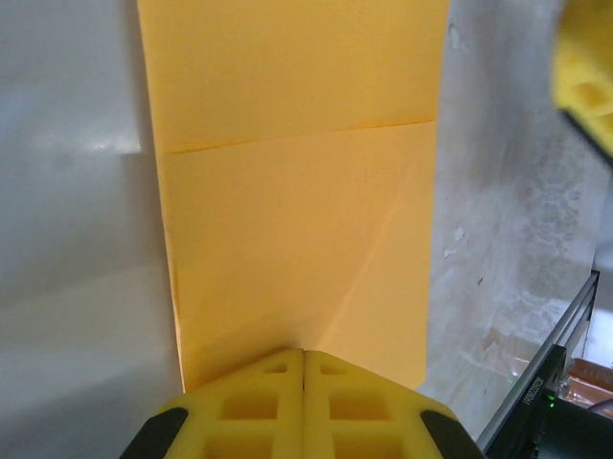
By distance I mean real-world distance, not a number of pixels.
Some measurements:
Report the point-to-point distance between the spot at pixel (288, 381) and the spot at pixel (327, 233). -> 3.6 cm.
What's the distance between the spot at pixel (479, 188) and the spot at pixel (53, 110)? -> 15.7 cm.
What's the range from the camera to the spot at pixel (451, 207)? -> 14.6 cm.
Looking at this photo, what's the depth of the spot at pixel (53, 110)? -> 5.1 cm.
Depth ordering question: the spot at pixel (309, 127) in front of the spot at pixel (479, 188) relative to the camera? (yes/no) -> Yes.
